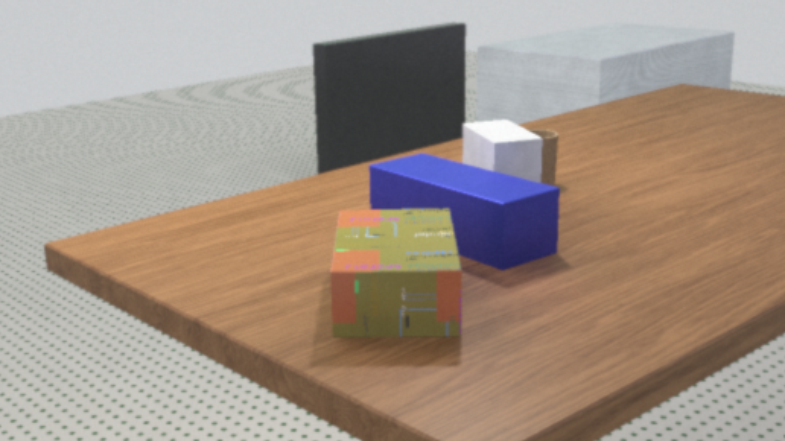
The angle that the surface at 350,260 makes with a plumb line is 90°.
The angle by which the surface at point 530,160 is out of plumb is 0°.
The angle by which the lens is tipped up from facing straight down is 72°.
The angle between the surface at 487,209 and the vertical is 1°.
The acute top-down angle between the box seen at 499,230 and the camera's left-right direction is 50°.
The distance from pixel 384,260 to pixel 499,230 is 0.16 m.
